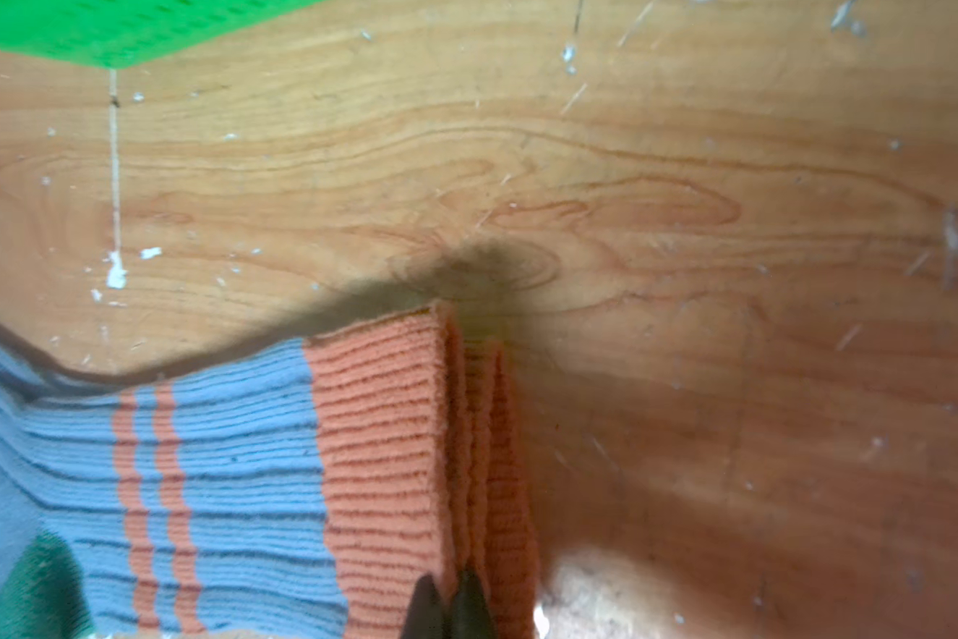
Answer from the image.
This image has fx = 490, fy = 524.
Q: Would the argyle sock seen at (239,494) be on the left or right hand side of a person looking over the camera's shoulder?
A: left
Q: If you kept only the pixel columns with index below width / 2, would the argyle sock seen at (239,494) still be visible?
A: yes
